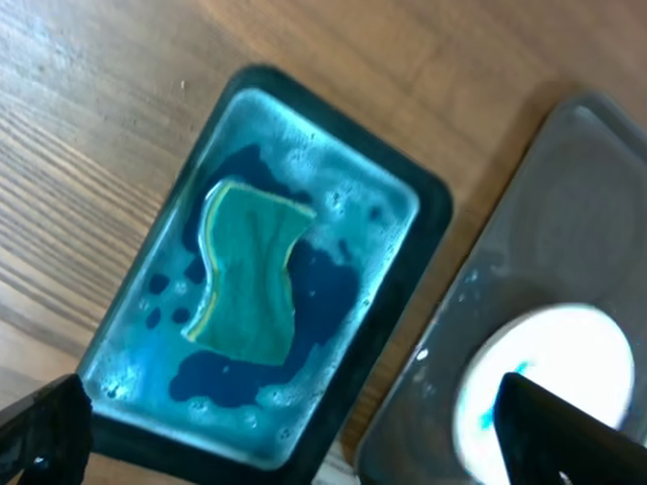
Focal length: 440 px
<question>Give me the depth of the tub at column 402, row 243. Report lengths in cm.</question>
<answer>36</answer>
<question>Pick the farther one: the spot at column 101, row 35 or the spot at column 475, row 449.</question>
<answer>spot at column 475, row 449</answer>
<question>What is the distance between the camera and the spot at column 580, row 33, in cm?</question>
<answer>40</answer>
